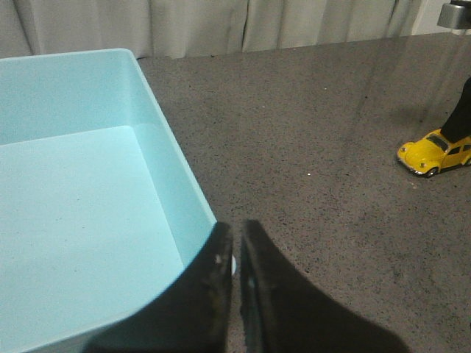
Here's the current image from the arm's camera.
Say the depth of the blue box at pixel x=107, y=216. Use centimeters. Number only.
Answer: 35.6
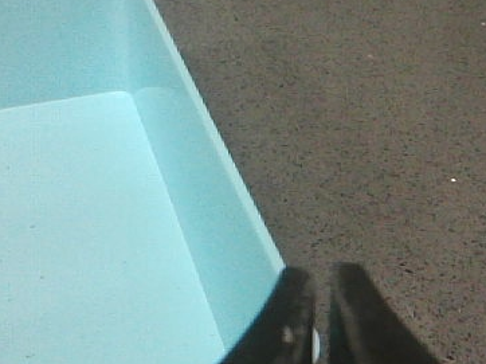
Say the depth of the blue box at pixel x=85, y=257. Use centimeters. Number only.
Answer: 35.6
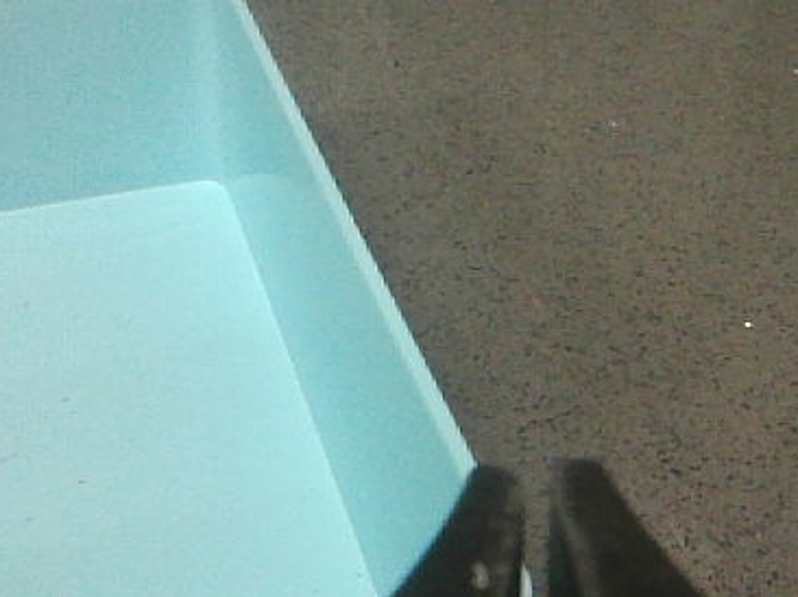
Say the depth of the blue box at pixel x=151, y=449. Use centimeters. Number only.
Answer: 35.7
